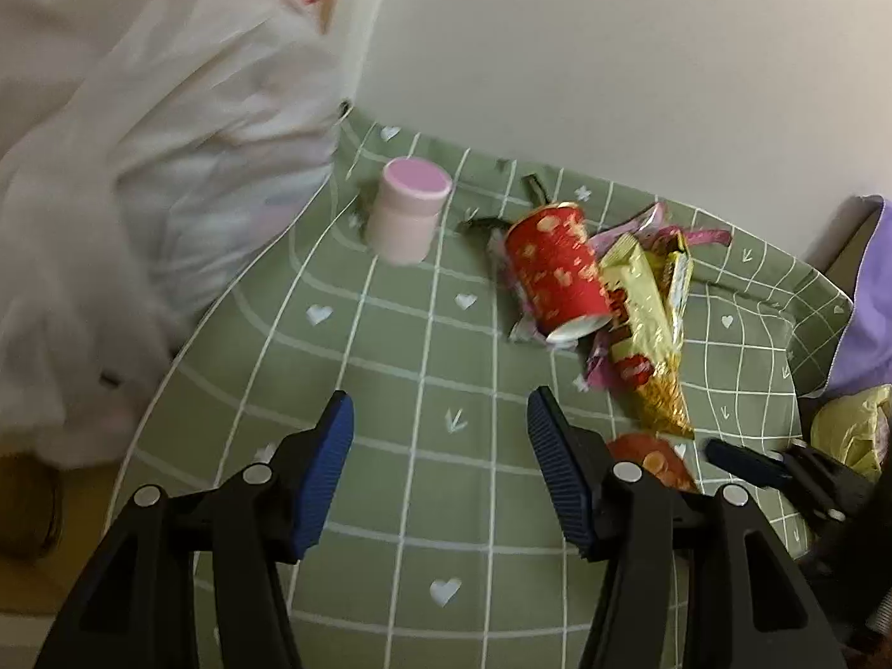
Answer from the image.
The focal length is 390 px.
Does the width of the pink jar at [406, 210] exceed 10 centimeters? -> nope
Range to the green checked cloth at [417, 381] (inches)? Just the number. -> 9.1
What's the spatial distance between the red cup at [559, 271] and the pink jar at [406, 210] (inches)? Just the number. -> 4.3
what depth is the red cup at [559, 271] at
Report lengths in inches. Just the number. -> 9.9
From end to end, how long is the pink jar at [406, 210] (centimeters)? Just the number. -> 8.1
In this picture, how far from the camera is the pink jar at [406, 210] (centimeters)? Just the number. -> 25.7
